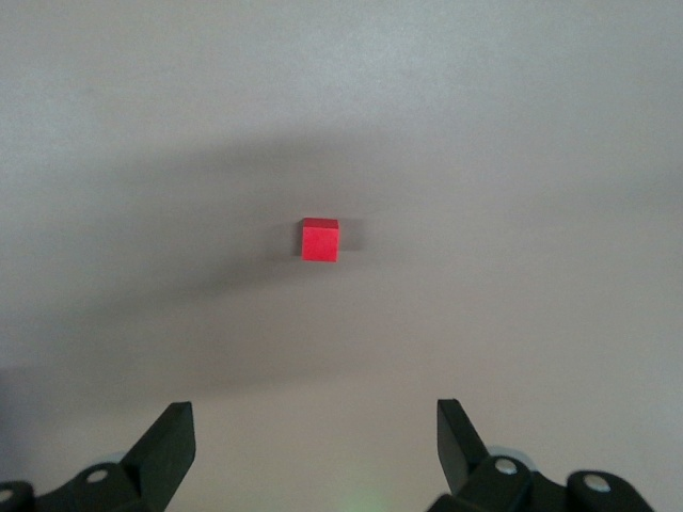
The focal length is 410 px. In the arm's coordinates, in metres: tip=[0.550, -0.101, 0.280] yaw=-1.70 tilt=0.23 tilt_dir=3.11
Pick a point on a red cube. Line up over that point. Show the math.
Red cube: pixel (318, 240)
Where the gripper would land: (323, 232)
Offset right in the picture ~ -0.006 m
Offset up in the picture ~ -0.008 m
Picture right, in the arm's axes = (cos(yaw), sin(yaw)) = (cos(-1.70), sin(-1.70)) = (-0.129, -0.992)
Picture up, in the arm's axes = (-sin(yaw), cos(yaw)) = (0.992, -0.129)
Move = offset right * picture right + offset up * picture up = -0.006 * (-0.129, -0.992) + (-0.008) * (0.992, -0.129) = (-0.007, 0.007) m
Target = tip + move = (0.550, -0.101) + (-0.007, 0.007) = (0.543, -0.094) m
Length of the move = sqrt((-0.007)**2 + 0.007**2) = 0.010 m
Lined up before the move (within 0.02 m)? 0.010 < 0.02, so yes
